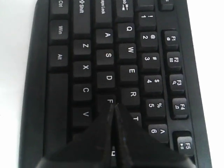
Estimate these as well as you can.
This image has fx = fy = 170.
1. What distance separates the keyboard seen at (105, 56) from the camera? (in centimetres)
around 14.5 cm
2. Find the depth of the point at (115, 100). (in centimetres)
around 13.7 cm
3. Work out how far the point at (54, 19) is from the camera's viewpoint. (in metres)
around 0.154 m
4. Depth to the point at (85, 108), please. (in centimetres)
around 13.5 cm
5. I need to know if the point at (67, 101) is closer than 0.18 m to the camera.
yes
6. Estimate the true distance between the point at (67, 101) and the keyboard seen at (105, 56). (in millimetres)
around 48 mm
